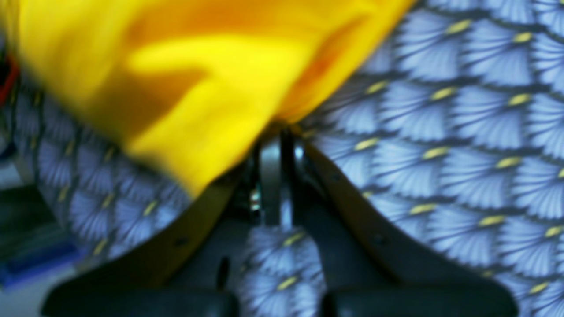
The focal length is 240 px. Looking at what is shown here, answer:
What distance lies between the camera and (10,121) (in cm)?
14.4

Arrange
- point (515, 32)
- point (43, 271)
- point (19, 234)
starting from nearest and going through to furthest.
point (515, 32) < point (19, 234) < point (43, 271)

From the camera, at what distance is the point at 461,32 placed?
99 millimetres

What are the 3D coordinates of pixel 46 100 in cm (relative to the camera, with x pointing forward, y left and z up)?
(13.8, 13.6, 3.4)

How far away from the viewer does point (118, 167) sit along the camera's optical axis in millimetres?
134

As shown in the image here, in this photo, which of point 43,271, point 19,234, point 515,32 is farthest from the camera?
point 43,271

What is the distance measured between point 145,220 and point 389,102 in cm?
14.0

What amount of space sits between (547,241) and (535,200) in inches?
0.74

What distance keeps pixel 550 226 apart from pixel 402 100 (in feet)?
0.273

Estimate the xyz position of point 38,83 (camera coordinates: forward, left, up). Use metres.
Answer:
(0.138, 0.141, 0.044)

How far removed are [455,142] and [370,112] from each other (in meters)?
0.039

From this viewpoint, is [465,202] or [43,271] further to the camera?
[43,271]

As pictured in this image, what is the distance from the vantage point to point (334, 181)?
0.080 metres

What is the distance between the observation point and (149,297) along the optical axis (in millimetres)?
38

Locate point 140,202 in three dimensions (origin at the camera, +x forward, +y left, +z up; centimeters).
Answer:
(13.4, 7.9, -2.4)

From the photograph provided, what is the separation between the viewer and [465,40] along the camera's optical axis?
99 mm

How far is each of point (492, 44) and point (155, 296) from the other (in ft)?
0.460

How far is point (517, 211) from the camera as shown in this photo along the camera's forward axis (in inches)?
4.08

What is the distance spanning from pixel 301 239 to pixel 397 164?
59 millimetres

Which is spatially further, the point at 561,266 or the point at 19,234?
the point at 19,234

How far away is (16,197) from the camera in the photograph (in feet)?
0.708

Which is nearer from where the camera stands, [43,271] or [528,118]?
[528,118]

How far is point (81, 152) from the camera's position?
0.138 metres
